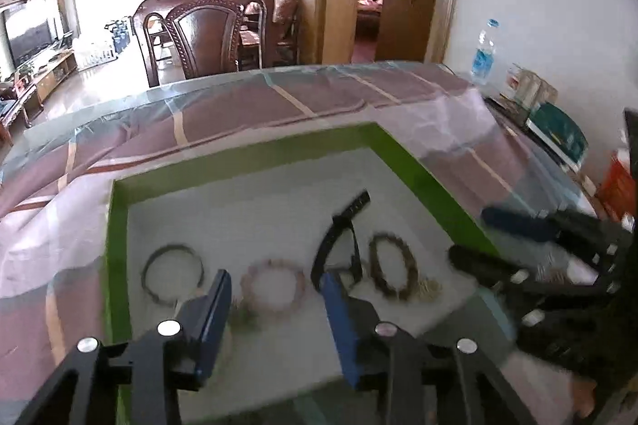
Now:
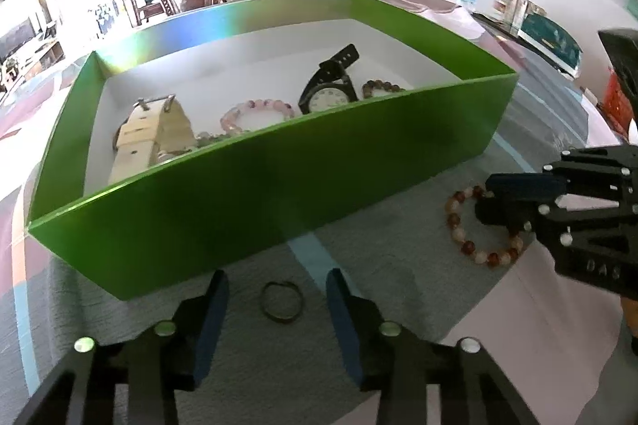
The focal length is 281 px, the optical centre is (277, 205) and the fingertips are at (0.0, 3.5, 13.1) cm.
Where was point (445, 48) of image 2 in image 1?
[445, 211]
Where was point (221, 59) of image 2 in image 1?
[242, 193]
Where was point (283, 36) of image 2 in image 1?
[301, 170]
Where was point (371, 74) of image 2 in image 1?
[378, 218]
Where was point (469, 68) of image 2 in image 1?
[462, 235]
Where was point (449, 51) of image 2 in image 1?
[448, 215]
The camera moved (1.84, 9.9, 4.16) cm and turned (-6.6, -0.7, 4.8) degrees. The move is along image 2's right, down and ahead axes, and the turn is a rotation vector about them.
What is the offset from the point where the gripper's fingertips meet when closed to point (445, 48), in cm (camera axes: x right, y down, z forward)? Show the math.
In image 1: (445, 211)
Lens distortion: too large to triangulate
Depth ≈ 17.0 cm
Right of the camera ≈ 13.6 cm
Down from the camera ≈ -12.7 cm
From the fingertips = (right, down, depth) − fingertips = (13.6, -12.7, 17.0) − (0.0, 3.5, 13.1) = (13.6, -16.2, 3.9) cm
Between the fingers? no
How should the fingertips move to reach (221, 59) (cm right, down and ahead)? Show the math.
In image 1: (242, 193)
Lens distortion: too large to triangulate
Depth ≈ 24.2 cm
Right of the camera ≈ -5.4 cm
Down from the camera ≈ -14.2 cm
From the fingertips = (right, down, depth) − fingertips = (-5.4, -14.2, 24.2) − (0.0, 3.5, 13.1) = (-5.4, -17.7, 11.1) cm
Between the fingers? no
